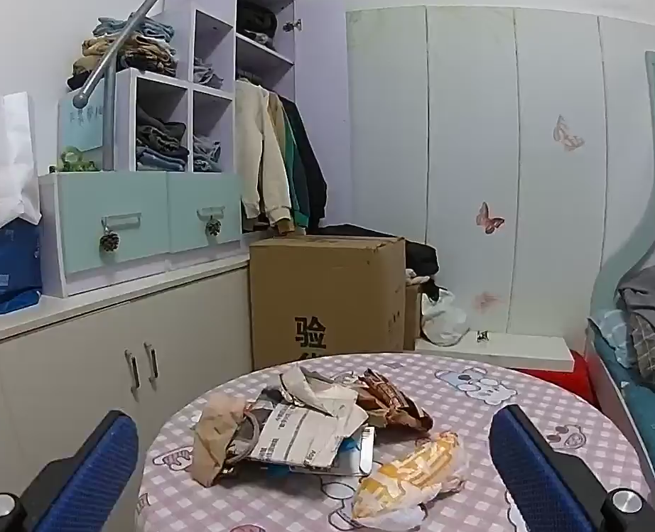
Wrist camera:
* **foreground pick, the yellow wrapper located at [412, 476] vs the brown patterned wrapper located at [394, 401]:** the yellow wrapper
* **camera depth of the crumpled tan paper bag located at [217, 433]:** 15.4 inches
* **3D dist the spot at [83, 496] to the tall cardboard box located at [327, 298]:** 48.8 inches
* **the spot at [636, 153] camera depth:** 57.5 inches
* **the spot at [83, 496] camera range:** 2.9 inches
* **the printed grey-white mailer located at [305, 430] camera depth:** 15.5 inches
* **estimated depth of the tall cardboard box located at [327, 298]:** 51.7 inches
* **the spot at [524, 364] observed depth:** 58.6 inches
